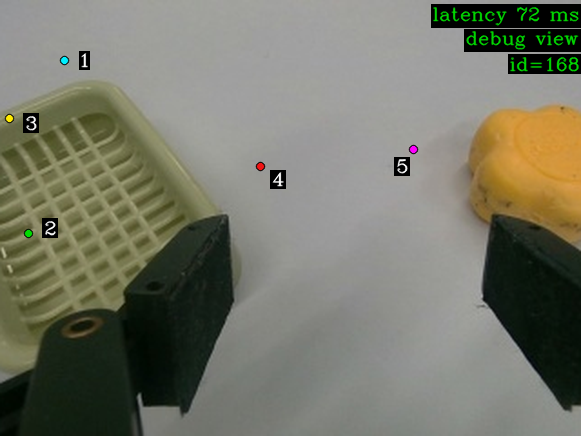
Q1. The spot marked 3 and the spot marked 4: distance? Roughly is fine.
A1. about 11 cm

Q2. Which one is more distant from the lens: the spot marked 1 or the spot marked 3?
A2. the spot marked 1

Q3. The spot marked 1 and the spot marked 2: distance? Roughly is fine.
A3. about 14 cm

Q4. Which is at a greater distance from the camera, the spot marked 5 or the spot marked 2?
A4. the spot marked 5

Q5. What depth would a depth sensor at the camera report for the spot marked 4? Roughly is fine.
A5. about 20 cm

